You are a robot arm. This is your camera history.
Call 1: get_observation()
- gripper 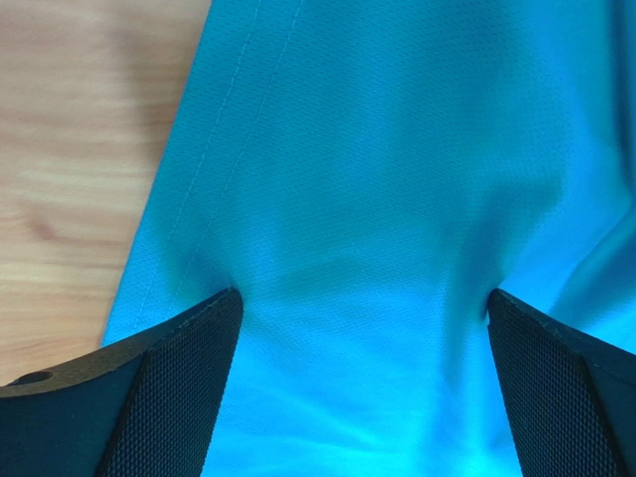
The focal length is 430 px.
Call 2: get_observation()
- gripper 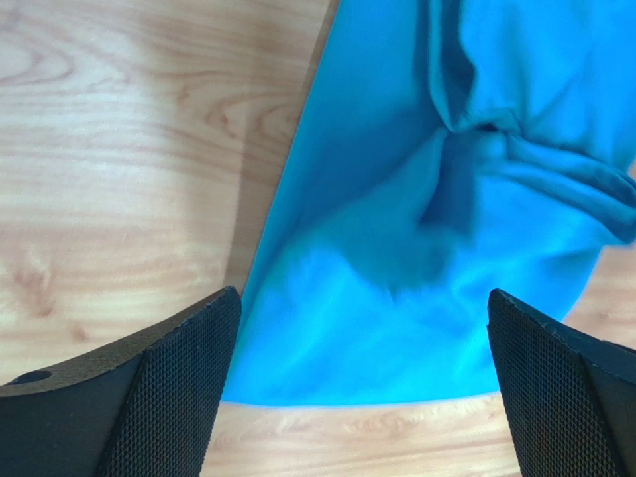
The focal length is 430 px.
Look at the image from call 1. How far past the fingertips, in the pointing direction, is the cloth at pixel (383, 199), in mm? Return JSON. {"answer_mm": 13}
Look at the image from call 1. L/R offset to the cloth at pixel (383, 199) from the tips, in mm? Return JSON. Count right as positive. {"right_mm": 6}
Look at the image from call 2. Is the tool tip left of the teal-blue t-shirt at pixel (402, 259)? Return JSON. {"answer": true}
